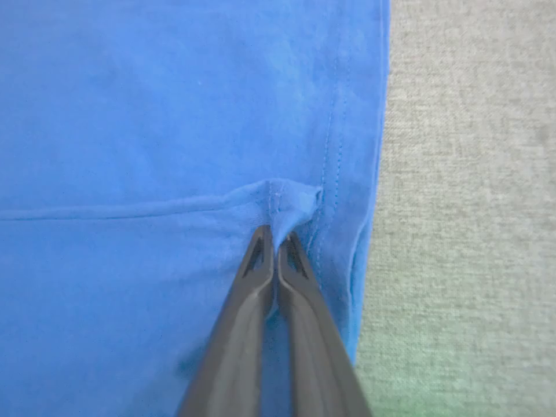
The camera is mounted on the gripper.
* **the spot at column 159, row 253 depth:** 10.0 cm.
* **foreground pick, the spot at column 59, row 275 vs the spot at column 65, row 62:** The spot at column 59, row 275.
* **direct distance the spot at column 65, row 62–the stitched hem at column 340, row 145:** 13.3 cm.
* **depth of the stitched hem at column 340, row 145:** 10.0 cm.
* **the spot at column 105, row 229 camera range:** 10.5 cm.
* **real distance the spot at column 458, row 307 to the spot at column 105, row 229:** 12.2 cm.
